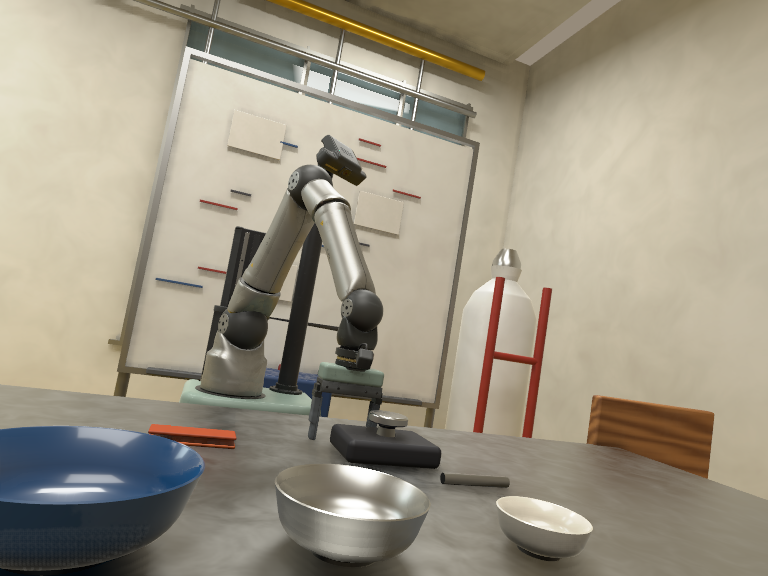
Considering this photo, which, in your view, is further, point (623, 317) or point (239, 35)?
point (239, 35)

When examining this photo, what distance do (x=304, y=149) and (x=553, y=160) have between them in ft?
10.852

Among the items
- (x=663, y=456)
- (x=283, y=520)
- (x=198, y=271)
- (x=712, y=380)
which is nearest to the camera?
(x=283, y=520)

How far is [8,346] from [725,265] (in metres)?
5.428

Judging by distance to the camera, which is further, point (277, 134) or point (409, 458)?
point (277, 134)

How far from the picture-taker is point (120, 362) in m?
2.401

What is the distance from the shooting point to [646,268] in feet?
12.458

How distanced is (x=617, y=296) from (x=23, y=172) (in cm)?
503.0

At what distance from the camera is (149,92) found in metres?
4.487

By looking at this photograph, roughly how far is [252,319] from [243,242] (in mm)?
269

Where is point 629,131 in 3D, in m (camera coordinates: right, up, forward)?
(2.102, 1.340, 4.227)

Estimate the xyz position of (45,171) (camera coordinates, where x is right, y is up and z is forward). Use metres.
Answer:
(-2.875, 0.990, 4.194)

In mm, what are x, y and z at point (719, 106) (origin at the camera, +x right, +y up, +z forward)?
(2360, 1277, 3473)

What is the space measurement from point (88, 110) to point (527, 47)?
4439 millimetres

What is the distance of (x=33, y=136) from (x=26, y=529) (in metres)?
4.955

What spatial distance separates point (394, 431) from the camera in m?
0.818

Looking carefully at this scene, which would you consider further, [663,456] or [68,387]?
[68,387]

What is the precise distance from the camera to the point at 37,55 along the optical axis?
419.6 cm

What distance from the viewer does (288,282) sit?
268.6cm

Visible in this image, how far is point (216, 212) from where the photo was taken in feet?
8.484

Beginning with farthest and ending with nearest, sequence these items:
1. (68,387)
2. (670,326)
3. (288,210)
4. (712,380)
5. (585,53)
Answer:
(585,53), (68,387), (670,326), (712,380), (288,210)

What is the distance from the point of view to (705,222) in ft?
11.181

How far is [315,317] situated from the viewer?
108.32 inches
